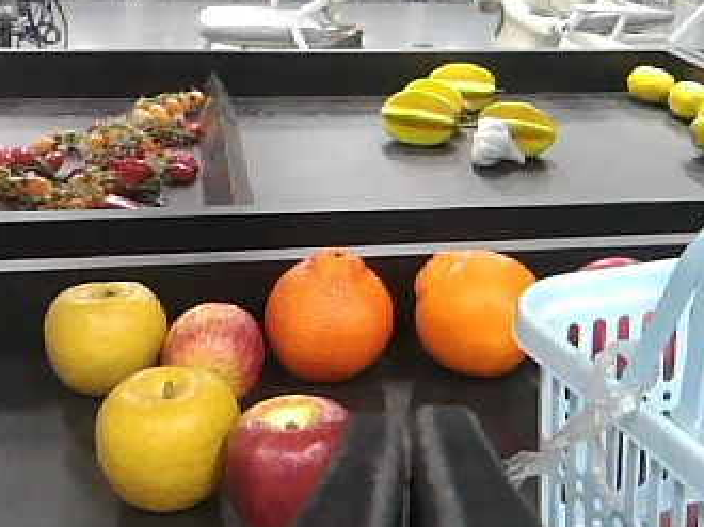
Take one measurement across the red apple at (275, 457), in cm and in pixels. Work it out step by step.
True size ≈ 7.8 cm
Endpoints: (243, 522), (307, 394)
Size in the image = √((307 - 243)² + (522 - 394)²) = 143 px
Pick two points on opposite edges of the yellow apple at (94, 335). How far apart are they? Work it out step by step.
True size ≈ 7.9 cm
Endpoints: (52, 362), (154, 297)
Size in the image = √((154 - 52)² + (362 - 297)²) = 121 px
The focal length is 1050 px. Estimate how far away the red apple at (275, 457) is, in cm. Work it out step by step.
Depth = focal length · true size / size in the image = 1050 · 7.8 / 143 = 57.3 cm
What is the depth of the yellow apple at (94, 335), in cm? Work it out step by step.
Depth = focal length · true size / size in the image = 1050 · 7.9 / 121 = 68.6 cm
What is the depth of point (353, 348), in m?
0.745
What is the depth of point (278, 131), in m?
1.411
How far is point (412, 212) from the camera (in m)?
0.929
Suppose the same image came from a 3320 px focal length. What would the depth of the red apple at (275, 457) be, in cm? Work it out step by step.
Depth = focal length · true size / size in the image = 3320 · 7.8 / 143 = 181.1 cm
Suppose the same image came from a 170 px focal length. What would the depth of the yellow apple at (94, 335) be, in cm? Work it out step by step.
Depth = focal length · true size / size in the image = 170 · 7.9 / 121 = 11.1 cm
